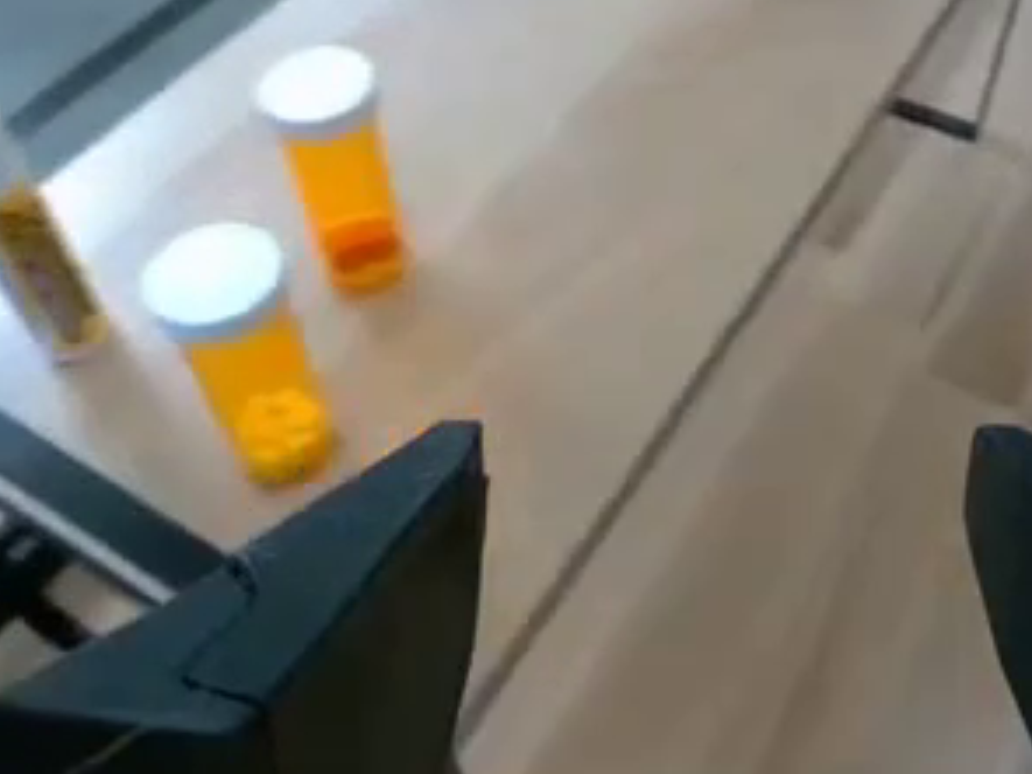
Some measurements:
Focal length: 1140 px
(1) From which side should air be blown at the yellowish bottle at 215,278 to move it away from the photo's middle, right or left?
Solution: right
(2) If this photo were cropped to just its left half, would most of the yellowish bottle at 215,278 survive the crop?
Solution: yes
